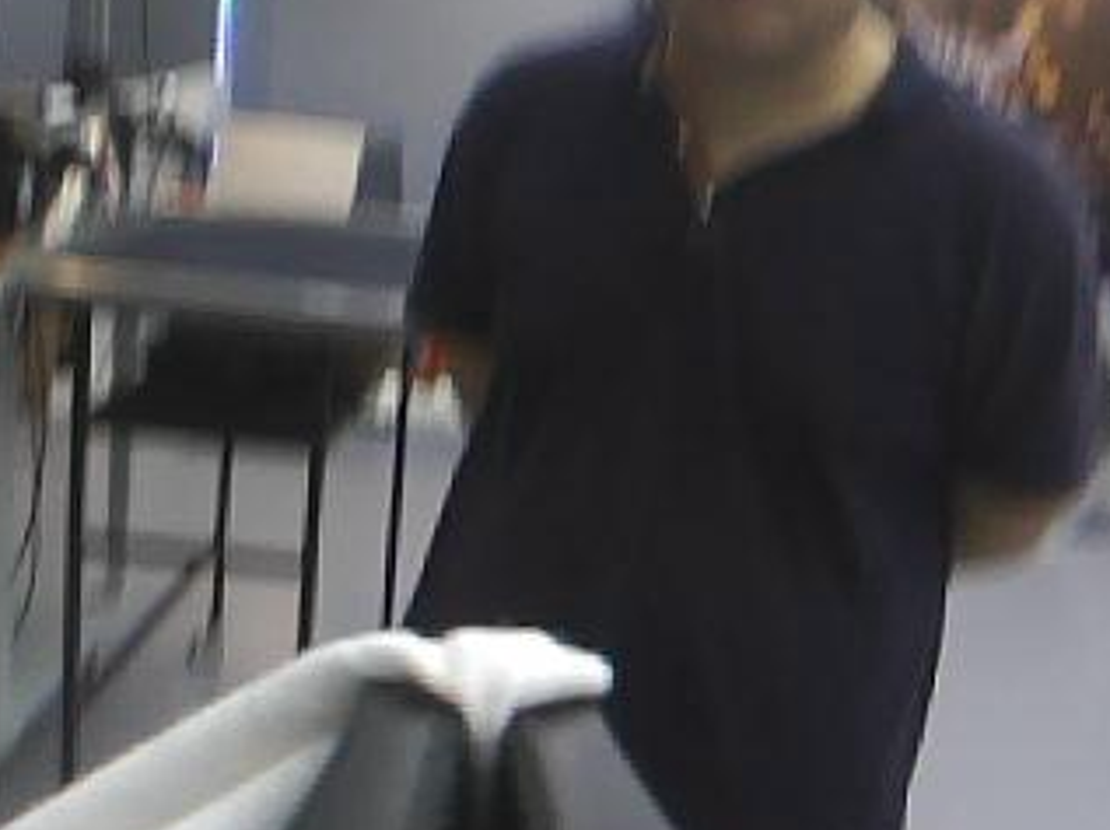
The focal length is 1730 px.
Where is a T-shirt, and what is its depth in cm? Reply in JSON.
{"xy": [747, 397], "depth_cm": 100.9}
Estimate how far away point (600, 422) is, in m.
1.048
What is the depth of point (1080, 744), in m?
3.365
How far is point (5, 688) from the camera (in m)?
2.745
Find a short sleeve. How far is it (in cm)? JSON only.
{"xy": [1034, 309], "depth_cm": 97.3}
